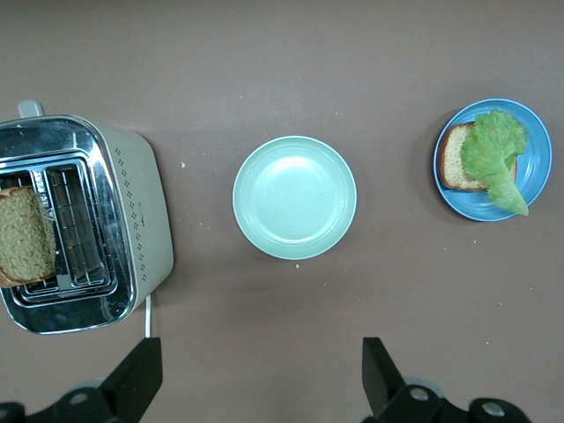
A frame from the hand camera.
[request] Relative to the gripper, which way, right or left in the camera view, is the toaster's sideways misalignment?
[reply] Left.
[request] Which way, right or left, should you tell someone standing in front of the camera and facing it to turn so the toaster is straight ahead?
[reply] Right.
